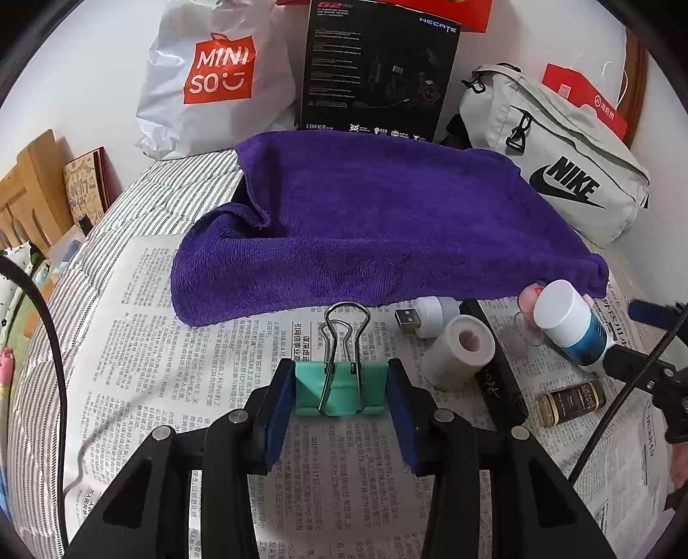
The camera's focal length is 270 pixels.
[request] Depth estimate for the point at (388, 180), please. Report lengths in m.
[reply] 0.254 metres
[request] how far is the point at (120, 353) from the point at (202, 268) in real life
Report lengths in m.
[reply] 0.077 metres
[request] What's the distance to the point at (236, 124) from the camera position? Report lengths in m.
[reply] 0.263 metres
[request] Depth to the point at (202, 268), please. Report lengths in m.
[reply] 0.125 metres
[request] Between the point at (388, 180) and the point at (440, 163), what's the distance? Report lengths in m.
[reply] 0.094 metres
